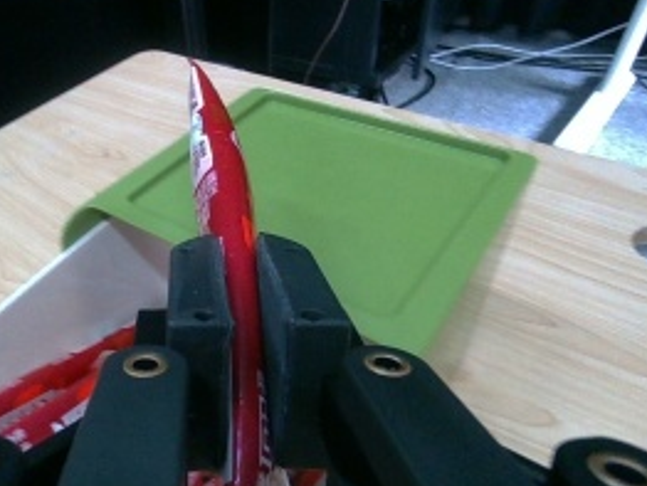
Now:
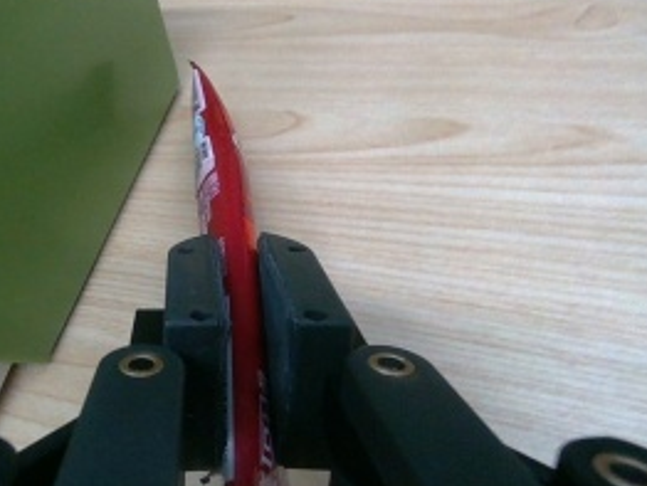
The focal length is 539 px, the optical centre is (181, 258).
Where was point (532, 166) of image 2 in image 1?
out of view
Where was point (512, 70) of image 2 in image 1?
out of view
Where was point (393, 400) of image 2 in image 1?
on the gripper
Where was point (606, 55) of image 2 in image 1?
out of view
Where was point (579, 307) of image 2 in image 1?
out of view
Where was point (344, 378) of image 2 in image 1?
on the gripper
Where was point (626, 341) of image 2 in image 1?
out of view
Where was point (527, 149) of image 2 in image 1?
out of view
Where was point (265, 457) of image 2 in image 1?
on the gripper
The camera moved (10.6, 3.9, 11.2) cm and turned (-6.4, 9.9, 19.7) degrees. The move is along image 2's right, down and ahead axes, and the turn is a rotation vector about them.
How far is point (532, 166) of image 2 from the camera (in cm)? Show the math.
In image 1: out of view, so can't triangulate
Estimated depth: about 15.2 cm
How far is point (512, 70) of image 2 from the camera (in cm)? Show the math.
In image 1: out of view, so can't triangulate
Estimated depth: about 17.7 cm
